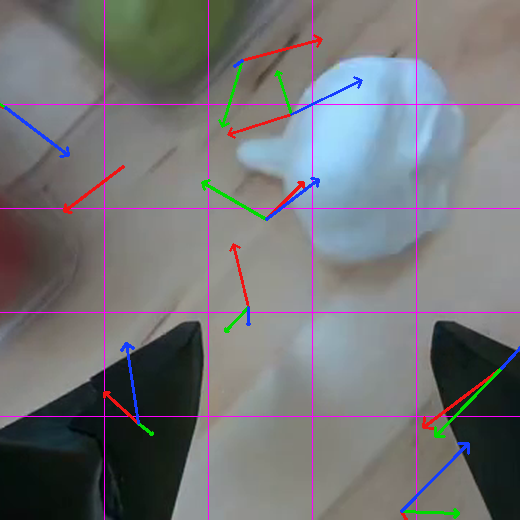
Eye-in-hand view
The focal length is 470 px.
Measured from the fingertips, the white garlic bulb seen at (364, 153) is 2.1 in away.
